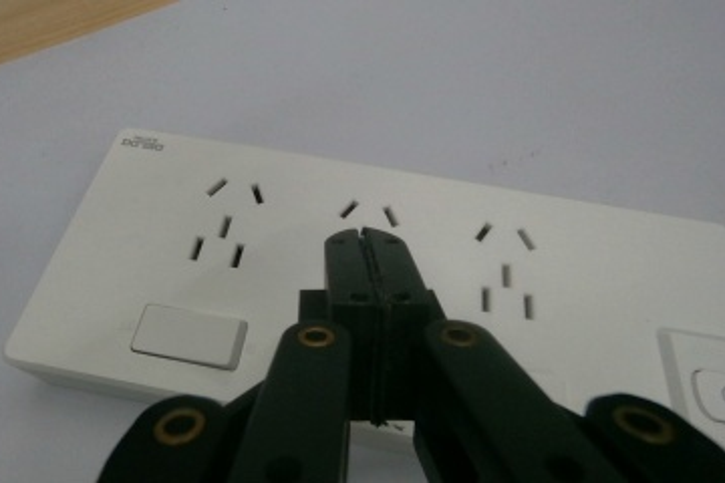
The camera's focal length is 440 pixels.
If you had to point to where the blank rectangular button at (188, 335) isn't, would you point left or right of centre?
Right.

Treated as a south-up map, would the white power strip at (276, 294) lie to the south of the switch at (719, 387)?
Yes.

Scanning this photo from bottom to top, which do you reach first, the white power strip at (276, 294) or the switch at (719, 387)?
The switch.

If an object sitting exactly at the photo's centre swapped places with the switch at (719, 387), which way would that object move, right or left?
Right.

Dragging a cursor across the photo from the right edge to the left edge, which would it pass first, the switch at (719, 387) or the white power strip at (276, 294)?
The switch.

